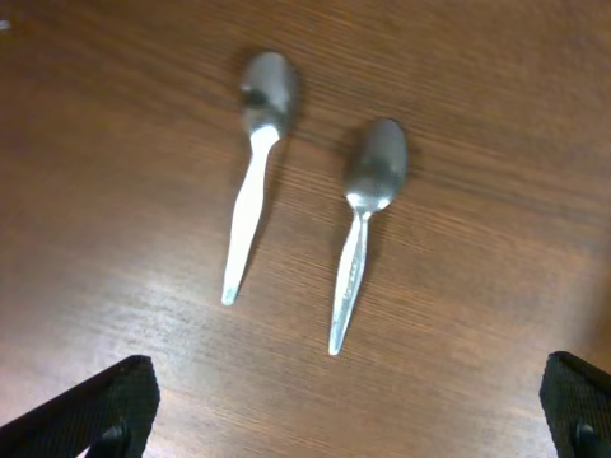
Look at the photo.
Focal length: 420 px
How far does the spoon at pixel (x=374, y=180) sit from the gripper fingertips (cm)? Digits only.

12.1

